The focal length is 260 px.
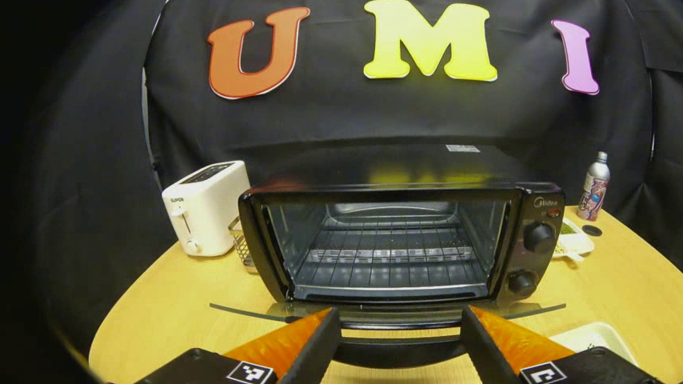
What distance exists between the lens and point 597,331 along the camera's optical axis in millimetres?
140

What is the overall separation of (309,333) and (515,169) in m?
0.26

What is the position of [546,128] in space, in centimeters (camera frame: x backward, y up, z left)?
(-48.0, 20.1, -50.7)

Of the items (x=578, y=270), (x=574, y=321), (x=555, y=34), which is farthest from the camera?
(x=555, y=34)

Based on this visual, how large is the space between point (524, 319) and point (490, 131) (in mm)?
488

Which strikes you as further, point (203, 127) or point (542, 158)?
point (203, 127)

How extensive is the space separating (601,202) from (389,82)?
575mm

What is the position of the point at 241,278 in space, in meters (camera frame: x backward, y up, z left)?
(-0.382, -0.154, 0.173)

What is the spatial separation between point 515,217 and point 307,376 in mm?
215

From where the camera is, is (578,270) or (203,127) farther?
(203,127)

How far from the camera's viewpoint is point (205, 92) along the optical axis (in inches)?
23.54

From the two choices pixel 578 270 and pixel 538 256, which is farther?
pixel 578 270

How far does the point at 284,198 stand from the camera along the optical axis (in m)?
0.23

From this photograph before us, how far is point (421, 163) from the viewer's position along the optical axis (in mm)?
279

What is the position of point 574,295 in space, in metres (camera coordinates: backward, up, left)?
(-0.208, -0.160, -0.304)

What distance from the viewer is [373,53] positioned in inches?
20.55

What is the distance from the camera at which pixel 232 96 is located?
59.8 centimetres

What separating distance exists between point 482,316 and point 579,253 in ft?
1.13

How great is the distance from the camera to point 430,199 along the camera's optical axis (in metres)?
0.20

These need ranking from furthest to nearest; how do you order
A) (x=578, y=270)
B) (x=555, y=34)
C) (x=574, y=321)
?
(x=555, y=34) → (x=578, y=270) → (x=574, y=321)

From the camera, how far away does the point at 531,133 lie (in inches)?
19.53

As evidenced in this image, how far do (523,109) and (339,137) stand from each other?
463 millimetres

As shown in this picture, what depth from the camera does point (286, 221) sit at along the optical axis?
30.3 cm
